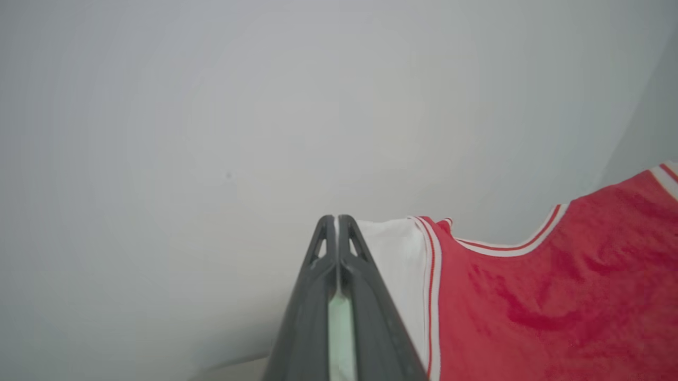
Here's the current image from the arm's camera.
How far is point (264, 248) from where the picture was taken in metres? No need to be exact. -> 0.47
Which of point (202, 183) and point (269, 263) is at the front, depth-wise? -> point (202, 183)
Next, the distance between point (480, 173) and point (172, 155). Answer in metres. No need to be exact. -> 0.56
